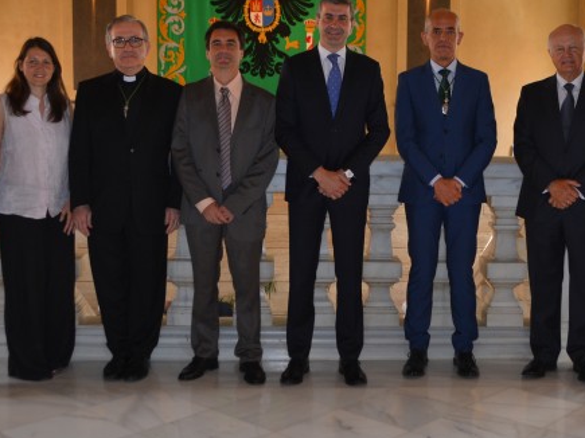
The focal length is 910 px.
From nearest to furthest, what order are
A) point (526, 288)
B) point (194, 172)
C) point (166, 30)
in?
point (194, 172)
point (526, 288)
point (166, 30)

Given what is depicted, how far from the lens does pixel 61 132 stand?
3917 millimetres

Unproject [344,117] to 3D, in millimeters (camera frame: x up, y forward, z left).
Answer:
(428, 3843, -221)

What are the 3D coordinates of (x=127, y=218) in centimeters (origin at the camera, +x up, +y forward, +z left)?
(0, 388, 70)

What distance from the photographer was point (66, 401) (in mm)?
3719

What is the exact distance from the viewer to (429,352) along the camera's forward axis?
14.2 ft

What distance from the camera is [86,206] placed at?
3.90 meters

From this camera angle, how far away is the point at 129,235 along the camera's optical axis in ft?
12.9

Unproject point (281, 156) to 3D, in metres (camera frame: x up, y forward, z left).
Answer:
(0.30, 4.36, 0.05)

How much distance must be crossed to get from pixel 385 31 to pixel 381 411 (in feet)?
27.2

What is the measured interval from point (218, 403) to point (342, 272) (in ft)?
2.47

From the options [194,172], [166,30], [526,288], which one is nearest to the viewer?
[194,172]

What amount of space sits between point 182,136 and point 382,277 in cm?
120

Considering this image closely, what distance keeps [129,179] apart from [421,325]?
4.67 ft

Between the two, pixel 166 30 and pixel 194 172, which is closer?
pixel 194 172

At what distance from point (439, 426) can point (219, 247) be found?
3.99 ft

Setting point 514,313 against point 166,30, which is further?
point 166,30

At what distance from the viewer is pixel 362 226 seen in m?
3.86

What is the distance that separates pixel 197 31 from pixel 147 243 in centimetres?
768

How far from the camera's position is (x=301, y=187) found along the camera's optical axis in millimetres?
3835

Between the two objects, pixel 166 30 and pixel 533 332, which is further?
pixel 166 30

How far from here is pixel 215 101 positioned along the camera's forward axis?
153 inches

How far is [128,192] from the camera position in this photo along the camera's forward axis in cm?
387
